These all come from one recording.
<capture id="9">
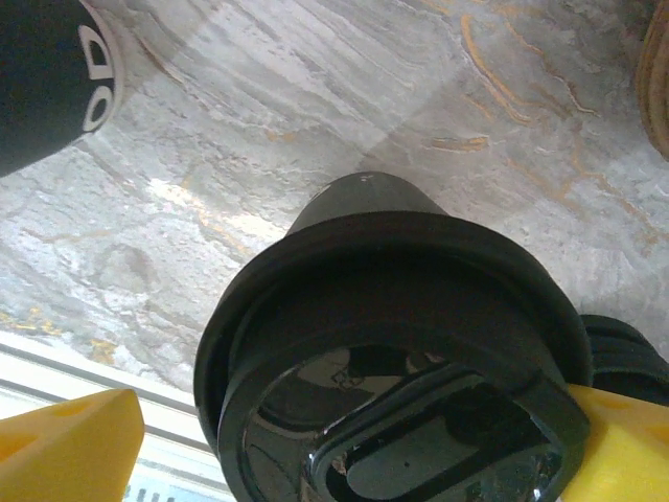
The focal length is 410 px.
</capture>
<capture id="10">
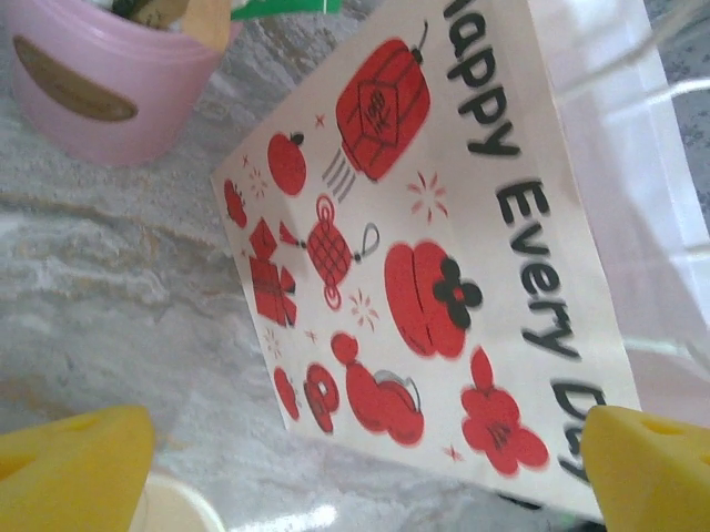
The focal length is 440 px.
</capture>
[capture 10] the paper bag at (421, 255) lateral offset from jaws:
24 mm to the right
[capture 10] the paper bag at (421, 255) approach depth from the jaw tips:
105 mm
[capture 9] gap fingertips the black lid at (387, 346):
26 mm
